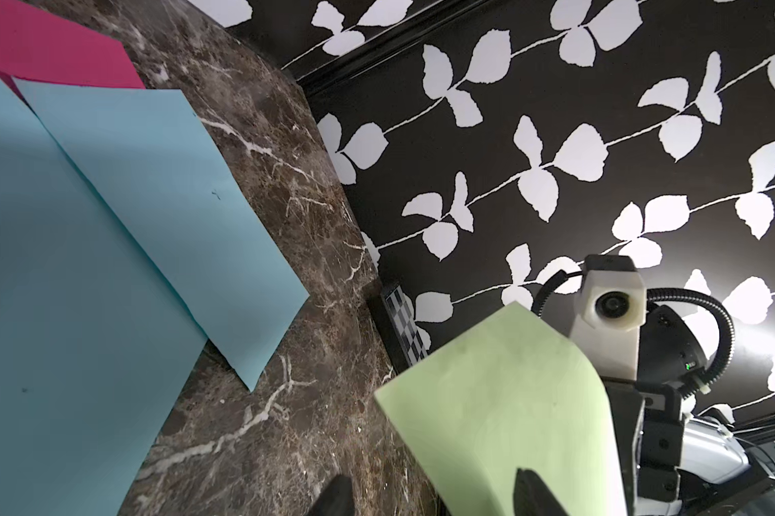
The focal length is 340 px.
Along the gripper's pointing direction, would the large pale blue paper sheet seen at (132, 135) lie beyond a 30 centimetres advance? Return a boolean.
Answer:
False
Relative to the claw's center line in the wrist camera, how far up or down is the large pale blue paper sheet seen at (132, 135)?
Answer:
Target offset 7.2 centimetres up.
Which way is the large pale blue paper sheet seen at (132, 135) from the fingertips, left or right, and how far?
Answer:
I'd say 20.9 centimetres left.
